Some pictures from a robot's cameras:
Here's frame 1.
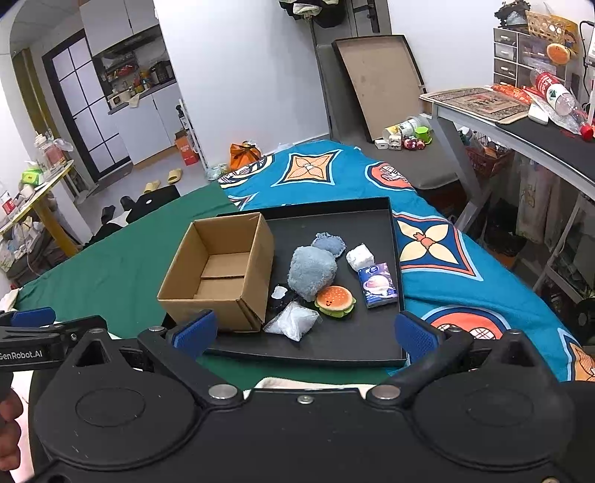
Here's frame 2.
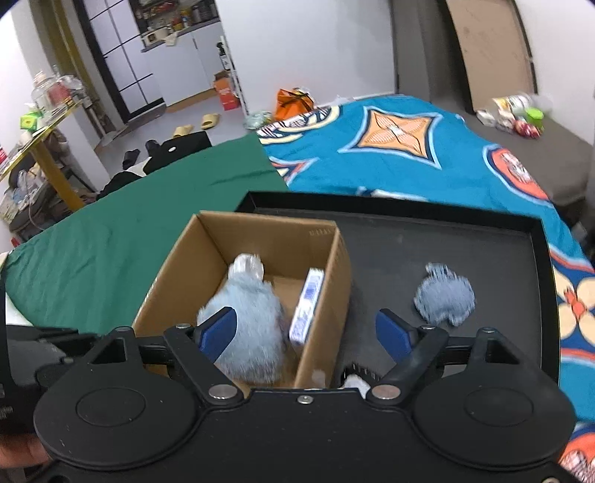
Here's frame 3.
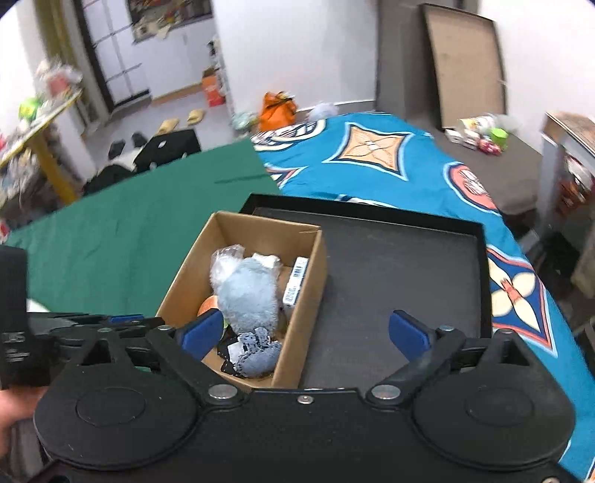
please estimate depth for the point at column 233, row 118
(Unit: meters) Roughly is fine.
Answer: 1.41 m
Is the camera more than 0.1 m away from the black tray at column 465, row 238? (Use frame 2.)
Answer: Yes
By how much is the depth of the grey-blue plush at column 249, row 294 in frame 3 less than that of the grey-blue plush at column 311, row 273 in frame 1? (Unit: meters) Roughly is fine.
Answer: 0.11 m
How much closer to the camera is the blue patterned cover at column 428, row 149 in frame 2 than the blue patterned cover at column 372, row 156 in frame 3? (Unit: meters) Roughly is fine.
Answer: 0.15 m
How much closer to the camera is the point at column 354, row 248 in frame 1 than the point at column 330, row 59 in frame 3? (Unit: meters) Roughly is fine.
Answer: 0.83 m
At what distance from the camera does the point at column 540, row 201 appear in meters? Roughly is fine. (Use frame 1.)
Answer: 0.53 m
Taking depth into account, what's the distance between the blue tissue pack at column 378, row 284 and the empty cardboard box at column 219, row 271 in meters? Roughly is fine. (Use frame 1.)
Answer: 0.31 m
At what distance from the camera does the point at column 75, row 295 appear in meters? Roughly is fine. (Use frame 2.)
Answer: 0.39 m
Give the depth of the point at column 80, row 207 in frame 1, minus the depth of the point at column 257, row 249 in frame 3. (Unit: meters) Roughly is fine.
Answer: 1.95 m
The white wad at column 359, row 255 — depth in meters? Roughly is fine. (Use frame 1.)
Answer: 0.47 m
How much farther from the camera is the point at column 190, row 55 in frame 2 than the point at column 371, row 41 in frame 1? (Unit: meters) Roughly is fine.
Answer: 1.10 m
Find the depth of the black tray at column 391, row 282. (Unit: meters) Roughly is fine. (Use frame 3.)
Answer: 0.38 m
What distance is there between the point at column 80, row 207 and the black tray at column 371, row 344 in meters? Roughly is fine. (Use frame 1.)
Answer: 3.32 m
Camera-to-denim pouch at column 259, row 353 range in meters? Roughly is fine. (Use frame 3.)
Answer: 0.28 m
